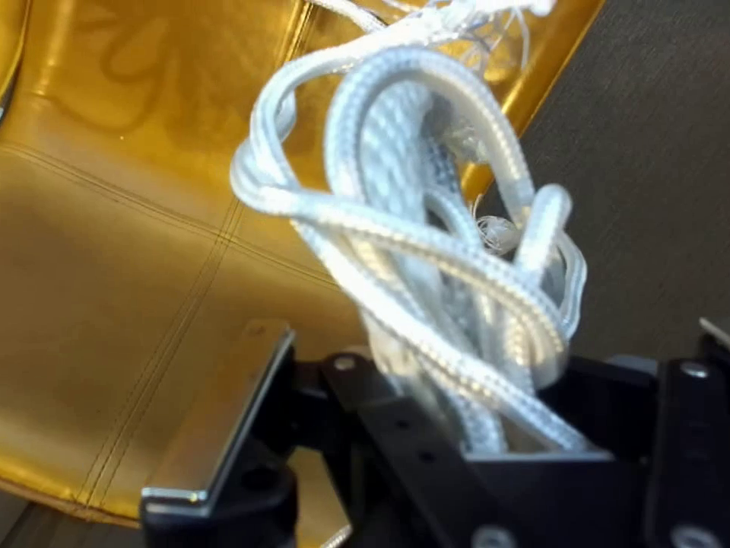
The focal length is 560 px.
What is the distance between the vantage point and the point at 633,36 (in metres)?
1.21

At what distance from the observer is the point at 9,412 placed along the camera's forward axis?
1.085 ft

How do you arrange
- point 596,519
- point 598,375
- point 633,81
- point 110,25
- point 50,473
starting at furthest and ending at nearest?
point 633,81 → point 110,25 → point 50,473 → point 598,375 → point 596,519

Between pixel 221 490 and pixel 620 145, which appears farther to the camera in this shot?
pixel 620 145

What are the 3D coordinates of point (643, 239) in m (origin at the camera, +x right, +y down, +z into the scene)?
(0.692, -0.086, 1.390)

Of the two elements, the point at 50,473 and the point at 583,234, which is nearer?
the point at 50,473

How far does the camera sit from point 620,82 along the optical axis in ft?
4.08

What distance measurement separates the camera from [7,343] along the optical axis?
357 millimetres

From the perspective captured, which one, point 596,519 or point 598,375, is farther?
point 598,375

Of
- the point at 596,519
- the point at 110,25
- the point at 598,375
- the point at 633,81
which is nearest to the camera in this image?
the point at 596,519

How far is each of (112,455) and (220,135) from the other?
0.953 feet

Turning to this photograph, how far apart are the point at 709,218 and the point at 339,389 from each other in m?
1.53

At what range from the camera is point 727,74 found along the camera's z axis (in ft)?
4.07

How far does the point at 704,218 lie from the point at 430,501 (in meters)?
1.54

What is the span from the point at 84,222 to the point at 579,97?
1125 millimetres

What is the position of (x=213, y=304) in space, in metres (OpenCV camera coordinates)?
(-0.127, 0.026, 0.468)

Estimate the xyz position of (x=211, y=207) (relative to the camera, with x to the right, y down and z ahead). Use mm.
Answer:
(-144, -63, 524)

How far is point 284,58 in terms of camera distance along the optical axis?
482 millimetres

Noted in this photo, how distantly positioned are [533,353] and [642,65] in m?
1.33

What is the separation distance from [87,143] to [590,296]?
1277mm

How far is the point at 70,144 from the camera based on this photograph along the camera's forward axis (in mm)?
489

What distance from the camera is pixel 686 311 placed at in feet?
4.82

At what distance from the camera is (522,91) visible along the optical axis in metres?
0.49
